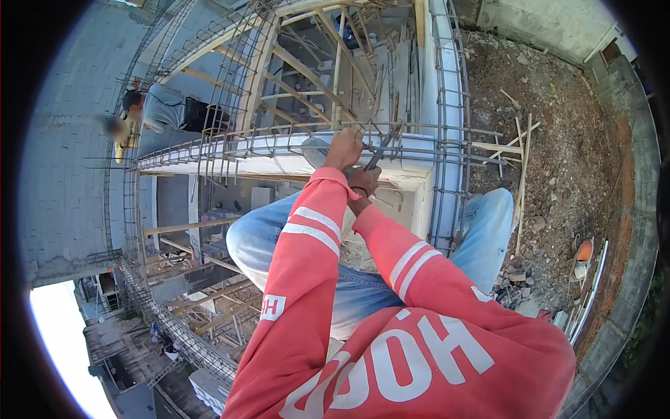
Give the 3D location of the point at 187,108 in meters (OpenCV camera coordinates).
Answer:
(-1.531, -0.998, 1.453)

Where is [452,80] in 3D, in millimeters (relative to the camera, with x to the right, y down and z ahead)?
(374, -468, 590)

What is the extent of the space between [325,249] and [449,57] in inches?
31.48

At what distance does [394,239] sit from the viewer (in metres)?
0.406

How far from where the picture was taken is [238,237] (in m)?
0.363

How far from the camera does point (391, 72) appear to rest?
387.2 centimetres

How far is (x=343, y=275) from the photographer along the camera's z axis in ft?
1.431

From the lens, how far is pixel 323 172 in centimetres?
41.1

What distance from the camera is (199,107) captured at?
154.3cm

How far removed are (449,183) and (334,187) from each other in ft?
1.355

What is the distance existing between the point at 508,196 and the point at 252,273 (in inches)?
27.51

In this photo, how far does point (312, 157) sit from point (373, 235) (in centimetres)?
36.9

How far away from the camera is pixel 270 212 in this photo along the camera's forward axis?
44.5 cm

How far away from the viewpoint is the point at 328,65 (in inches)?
176.80

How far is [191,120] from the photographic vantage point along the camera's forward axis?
5.097 ft

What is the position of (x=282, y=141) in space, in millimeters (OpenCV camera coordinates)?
(-251, -274, 779)
